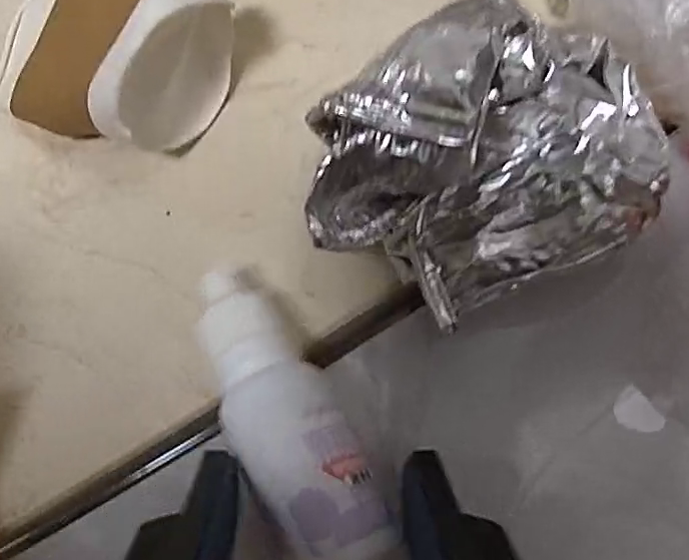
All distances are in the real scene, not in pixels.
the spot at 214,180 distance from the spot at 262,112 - 2.4 cm
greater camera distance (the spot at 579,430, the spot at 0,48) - the spot at 0,48
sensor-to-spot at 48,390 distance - 14.5 cm
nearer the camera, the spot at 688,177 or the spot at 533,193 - the spot at 533,193
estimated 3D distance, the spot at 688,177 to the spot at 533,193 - 6.2 cm
